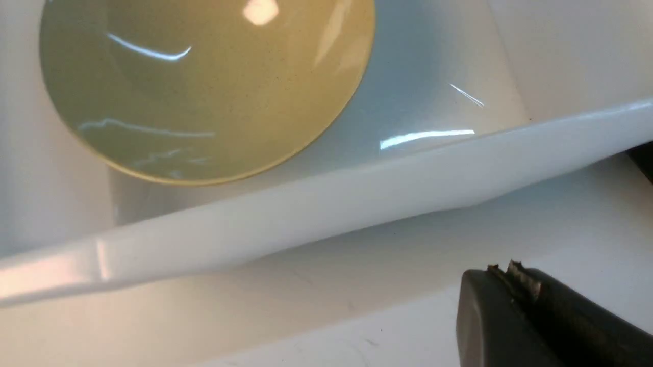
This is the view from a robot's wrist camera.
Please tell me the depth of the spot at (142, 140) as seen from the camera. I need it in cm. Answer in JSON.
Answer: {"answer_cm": 29.9}
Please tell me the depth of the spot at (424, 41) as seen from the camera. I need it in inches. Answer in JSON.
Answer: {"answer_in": 15.4}
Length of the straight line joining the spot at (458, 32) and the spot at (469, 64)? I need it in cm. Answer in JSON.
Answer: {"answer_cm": 3.1}
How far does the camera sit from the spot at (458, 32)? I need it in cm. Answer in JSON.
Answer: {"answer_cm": 39.3}
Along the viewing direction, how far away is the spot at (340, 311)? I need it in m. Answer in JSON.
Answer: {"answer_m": 0.345}
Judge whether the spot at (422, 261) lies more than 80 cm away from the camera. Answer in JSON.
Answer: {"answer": false}
